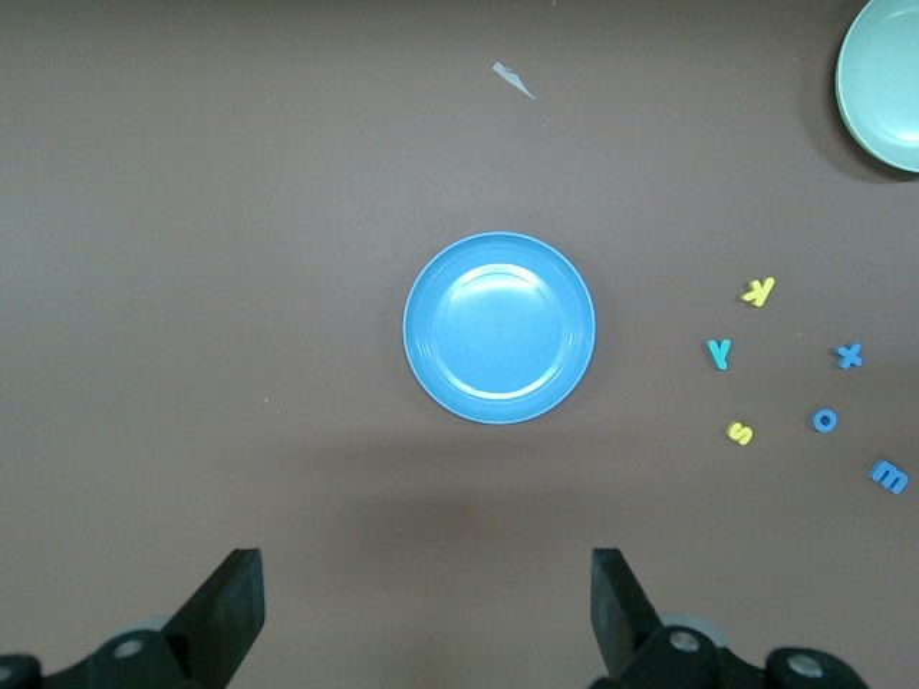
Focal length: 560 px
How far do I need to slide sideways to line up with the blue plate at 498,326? right 0.046 m
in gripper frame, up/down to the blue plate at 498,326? up 0.050 m
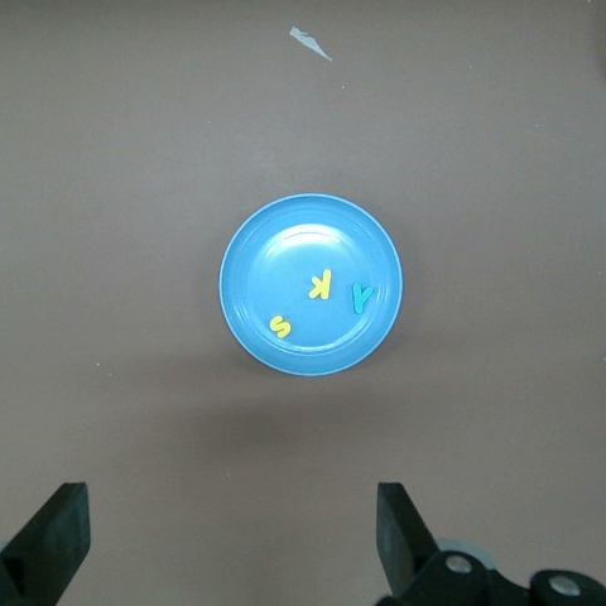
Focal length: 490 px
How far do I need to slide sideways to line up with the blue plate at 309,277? right 0.059 m
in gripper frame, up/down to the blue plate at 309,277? up 0.063 m
